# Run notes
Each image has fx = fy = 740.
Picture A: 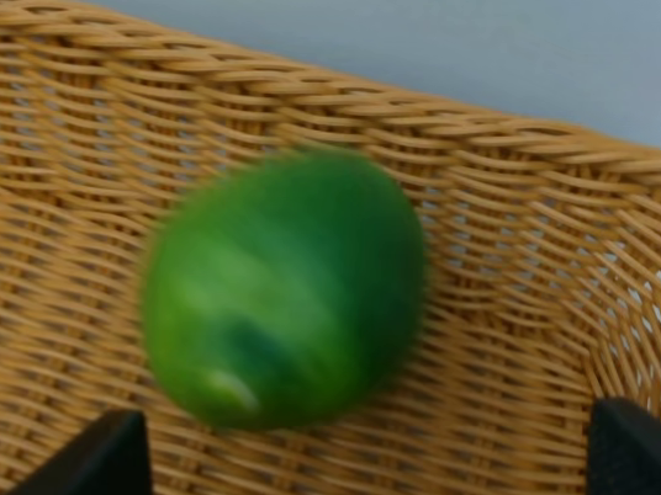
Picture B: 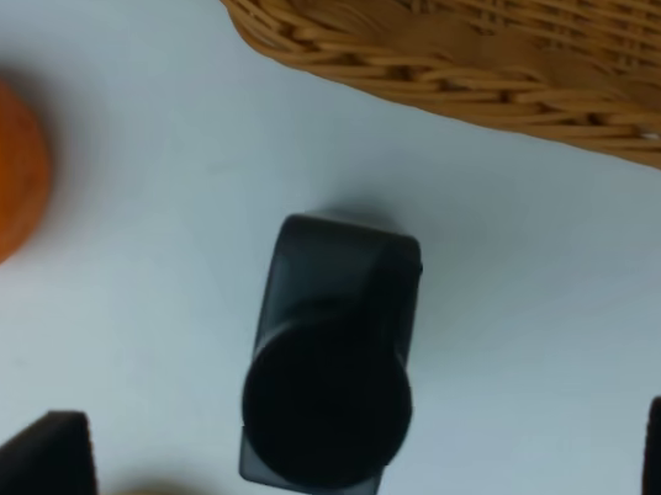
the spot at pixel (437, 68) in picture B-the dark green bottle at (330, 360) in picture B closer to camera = dark green bottle at (330, 360) in picture B
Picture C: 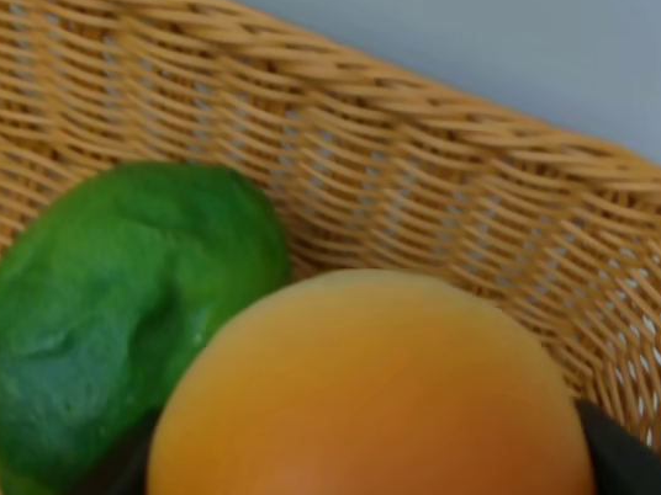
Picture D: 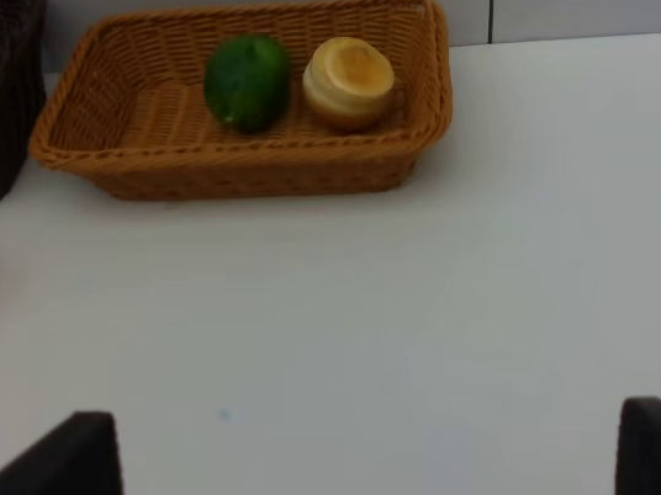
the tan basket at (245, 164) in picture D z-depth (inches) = 19
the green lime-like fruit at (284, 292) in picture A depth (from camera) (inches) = 6
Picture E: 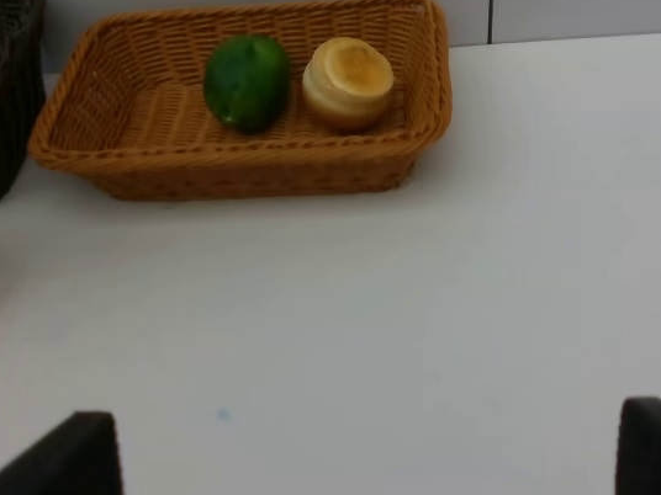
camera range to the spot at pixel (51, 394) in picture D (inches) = 18
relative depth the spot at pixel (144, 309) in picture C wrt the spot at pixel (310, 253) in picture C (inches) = -3
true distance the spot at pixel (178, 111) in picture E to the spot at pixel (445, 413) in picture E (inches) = 14
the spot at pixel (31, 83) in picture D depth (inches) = 23
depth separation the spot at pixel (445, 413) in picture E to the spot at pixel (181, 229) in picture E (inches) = 5
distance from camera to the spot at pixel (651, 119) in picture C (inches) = 8
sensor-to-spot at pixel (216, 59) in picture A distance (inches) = 8
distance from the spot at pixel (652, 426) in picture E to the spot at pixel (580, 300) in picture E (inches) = 15
